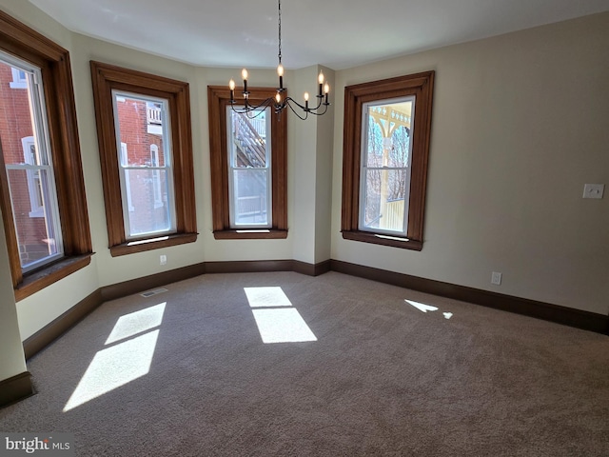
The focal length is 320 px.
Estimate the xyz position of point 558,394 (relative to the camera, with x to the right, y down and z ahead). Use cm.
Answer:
(162, 106, 205)

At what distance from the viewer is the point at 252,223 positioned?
4469 millimetres

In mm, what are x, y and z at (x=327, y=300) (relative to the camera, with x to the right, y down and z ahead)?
(257, 790, 3541)

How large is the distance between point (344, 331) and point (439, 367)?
81cm

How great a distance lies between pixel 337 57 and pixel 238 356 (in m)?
3.28

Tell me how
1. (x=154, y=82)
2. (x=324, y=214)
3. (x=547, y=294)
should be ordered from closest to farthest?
1. (x=547, y=294)
2. (x=154, y=82)
3. (x=324, y=214)

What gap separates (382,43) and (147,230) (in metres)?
3.33

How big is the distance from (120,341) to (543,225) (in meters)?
3.88

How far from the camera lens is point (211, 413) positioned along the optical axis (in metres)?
1.89

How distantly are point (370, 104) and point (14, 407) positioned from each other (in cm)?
419

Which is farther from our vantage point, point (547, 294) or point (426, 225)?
point (426, 225)

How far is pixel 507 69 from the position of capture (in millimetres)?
3008

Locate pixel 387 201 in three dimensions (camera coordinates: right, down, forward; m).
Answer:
(1.05, -0.34, 4.05)

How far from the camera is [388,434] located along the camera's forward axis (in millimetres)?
1747

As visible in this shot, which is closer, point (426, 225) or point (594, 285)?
point (594, 285)

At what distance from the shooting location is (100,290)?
3422mm

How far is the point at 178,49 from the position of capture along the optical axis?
3.45 m

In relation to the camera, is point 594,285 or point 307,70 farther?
point 307,70

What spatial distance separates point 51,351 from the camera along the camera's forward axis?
98.7 inches

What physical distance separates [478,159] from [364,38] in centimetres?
164

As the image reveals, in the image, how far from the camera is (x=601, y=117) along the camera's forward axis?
8.69 feet

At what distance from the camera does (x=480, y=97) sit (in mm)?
3176

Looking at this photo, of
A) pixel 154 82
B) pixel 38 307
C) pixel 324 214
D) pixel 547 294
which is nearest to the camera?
pixel 38 307
